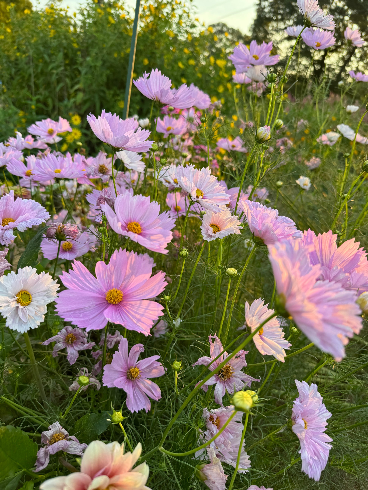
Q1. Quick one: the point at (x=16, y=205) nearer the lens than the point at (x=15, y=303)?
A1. no

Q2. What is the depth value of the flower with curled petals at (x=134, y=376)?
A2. approximately 32.4 cm

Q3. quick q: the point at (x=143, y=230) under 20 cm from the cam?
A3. no

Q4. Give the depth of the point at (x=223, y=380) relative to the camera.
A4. approximately 32.2 cm

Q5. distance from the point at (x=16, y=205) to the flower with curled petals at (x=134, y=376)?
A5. approximately 16.6 cm

